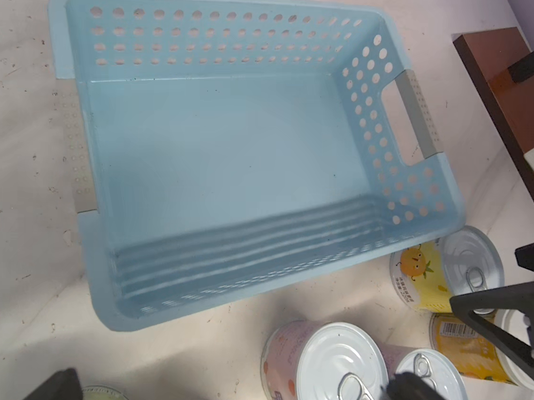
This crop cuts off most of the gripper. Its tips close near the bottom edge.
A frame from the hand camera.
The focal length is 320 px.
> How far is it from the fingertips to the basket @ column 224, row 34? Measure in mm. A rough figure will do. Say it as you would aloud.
two hundred sixty-seven millimetres
